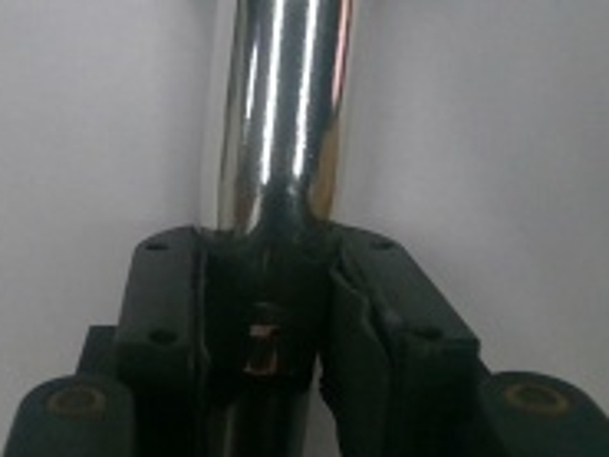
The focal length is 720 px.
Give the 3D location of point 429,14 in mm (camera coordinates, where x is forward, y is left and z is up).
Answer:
(107, -17, 31)

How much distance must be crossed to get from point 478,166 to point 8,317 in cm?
7.7

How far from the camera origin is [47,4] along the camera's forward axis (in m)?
0.103

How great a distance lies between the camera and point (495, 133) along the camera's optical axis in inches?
4.36

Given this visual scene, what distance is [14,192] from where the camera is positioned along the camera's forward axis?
107 millimetres

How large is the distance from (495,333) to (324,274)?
0.043 m

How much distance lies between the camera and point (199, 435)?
2.82 inches

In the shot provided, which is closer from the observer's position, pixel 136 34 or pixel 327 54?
pixel 327 54

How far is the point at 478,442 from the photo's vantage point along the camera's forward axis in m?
0.068

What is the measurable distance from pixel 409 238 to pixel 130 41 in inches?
2.04

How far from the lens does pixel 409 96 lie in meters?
0.109

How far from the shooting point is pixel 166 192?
0.358 ft

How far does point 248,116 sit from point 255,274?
0.058ft

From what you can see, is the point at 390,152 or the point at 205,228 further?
the point at 390,152

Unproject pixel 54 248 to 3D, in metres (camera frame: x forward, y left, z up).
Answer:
(0.109, 0.040, -0.003)

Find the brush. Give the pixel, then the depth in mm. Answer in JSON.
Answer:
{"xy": [278, 90], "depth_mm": 77}

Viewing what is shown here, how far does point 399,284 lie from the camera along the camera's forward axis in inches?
3.18
